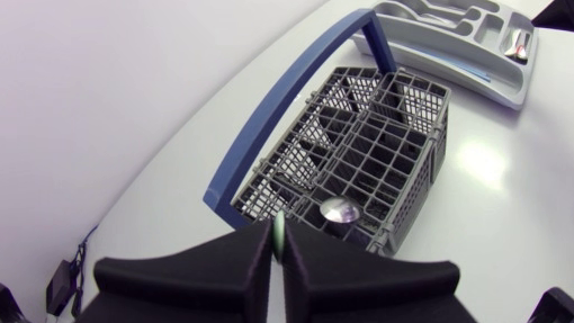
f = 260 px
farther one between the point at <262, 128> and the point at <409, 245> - The point at <409, 245>.
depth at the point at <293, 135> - 27.3 cm.
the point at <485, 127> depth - 27.8 cm.
